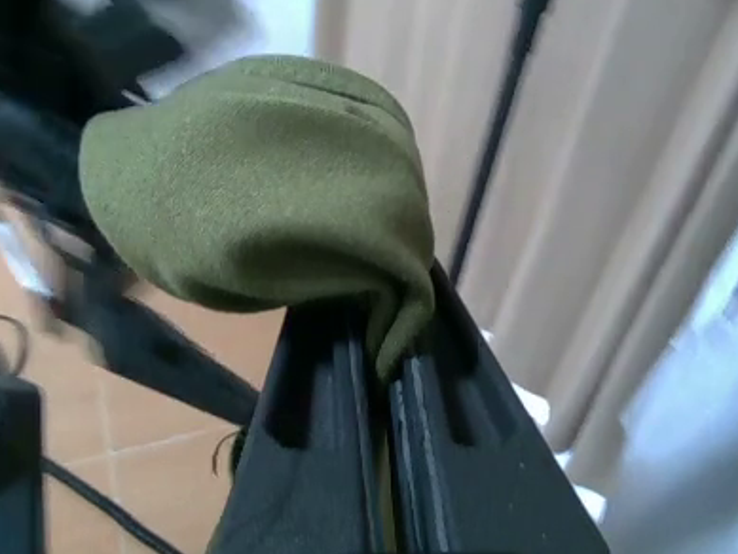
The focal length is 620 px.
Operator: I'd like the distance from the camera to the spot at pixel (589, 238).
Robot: around 90.6 centimeters
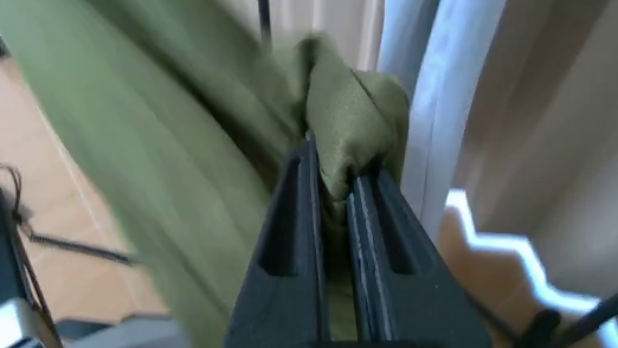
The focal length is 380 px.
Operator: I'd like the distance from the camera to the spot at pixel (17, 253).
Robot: around 44.9 centimeters
